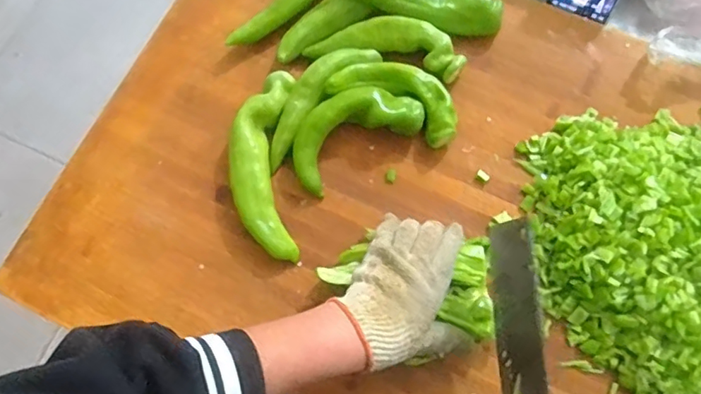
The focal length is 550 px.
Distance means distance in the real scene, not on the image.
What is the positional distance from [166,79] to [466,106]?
34.1 centimetres

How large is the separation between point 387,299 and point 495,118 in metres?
0.258

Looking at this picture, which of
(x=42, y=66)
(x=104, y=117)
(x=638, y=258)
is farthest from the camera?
(x=42, y=66)

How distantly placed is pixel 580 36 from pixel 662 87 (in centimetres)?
10.5

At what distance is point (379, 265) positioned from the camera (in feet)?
1.608

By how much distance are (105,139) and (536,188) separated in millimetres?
470

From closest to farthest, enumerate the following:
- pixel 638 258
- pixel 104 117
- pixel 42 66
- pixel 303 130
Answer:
1. pixel 638 258
2. pixel 303 130
3. pixel 104 117
4. pixel 42 66

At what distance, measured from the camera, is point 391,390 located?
1.701ft

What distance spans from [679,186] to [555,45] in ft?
0.681

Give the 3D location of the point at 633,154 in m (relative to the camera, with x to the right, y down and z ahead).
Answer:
(0.285, -0.042, 0.543)

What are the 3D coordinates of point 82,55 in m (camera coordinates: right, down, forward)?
(-0.799, -0.422, 1.662)

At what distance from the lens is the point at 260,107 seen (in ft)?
1.876

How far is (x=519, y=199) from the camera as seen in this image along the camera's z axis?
56.2 cm

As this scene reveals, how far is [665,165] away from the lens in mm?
534

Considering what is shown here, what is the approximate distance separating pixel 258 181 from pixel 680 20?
1.655 ft

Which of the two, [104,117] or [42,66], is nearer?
[104,117]

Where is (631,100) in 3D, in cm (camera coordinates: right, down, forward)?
(30.9, -10.6, 59.3)

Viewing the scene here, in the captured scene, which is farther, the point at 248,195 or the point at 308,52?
the point at 308,52

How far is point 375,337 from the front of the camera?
0.431 m

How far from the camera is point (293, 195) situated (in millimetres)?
584

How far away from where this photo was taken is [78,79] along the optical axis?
1.660 m

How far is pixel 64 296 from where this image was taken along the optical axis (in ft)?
1.874
